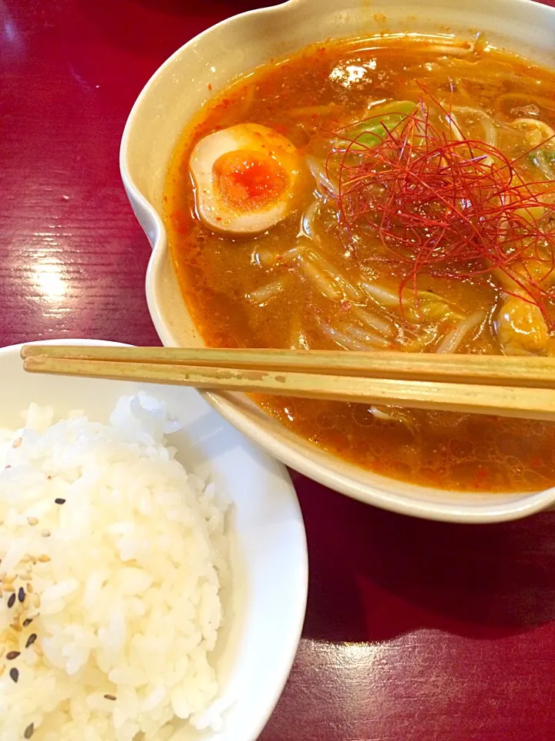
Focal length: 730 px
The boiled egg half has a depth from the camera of 30.5 centimeters.
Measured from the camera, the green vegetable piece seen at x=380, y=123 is 32.2 centimeters away.
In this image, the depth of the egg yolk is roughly 30.5 centimeters.
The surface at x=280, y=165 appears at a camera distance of 31.1 centimeters.
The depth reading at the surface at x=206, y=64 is 32.7 centimeters.
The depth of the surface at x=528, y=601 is 27.3 centimeters.
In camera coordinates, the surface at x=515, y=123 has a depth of 33.2 centimeters.
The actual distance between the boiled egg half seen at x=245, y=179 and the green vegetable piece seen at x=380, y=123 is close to 6.8 centimeters.
